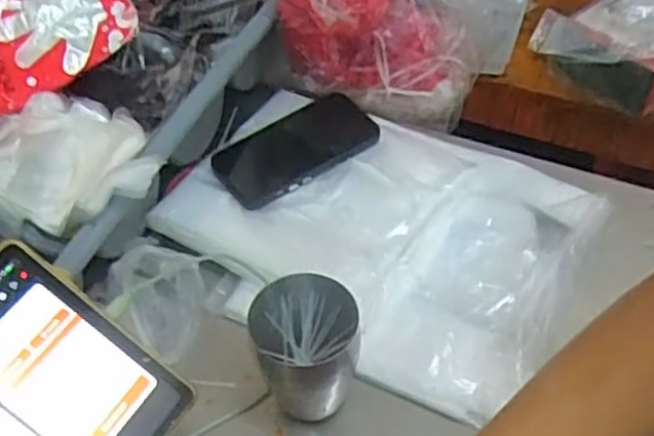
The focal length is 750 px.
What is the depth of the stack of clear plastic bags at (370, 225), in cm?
66.2
